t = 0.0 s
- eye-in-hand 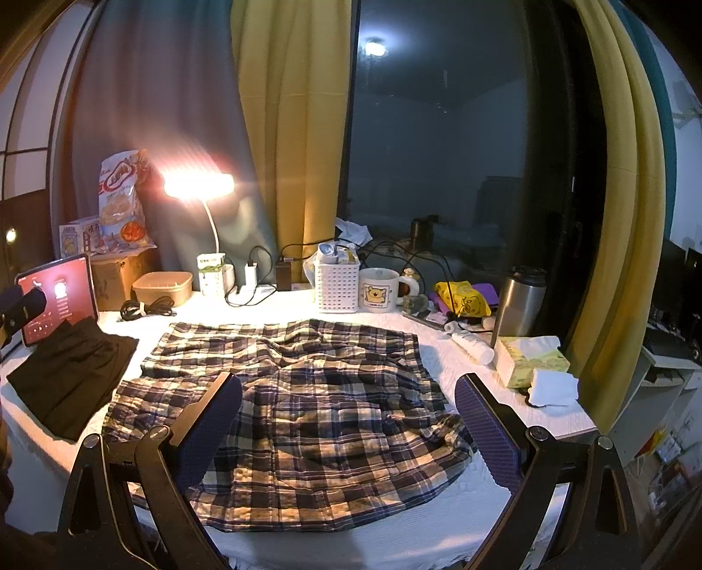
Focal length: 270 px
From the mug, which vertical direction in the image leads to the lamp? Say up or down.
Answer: up
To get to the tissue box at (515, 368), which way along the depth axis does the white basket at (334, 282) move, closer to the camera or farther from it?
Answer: closer
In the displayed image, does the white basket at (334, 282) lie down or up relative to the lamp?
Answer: down
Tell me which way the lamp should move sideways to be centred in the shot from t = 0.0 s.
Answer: right
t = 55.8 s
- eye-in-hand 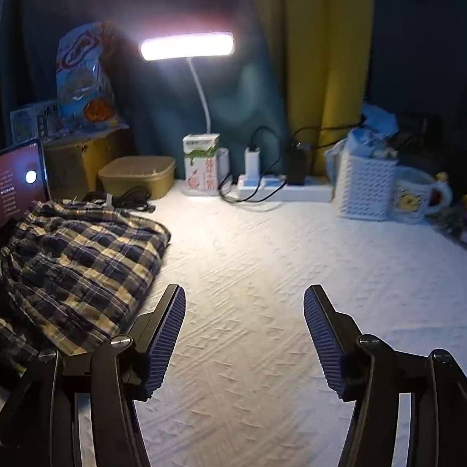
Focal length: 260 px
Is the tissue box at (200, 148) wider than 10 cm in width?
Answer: nope
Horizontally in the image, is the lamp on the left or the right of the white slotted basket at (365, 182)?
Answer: left
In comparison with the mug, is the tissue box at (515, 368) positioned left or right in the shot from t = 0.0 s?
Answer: right
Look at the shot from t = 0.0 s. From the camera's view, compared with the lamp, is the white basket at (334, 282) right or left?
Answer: right
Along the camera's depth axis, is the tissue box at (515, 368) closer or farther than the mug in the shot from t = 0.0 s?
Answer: closer
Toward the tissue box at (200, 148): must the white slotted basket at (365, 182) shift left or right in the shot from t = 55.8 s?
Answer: left
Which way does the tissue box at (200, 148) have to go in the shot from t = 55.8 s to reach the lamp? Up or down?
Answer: up
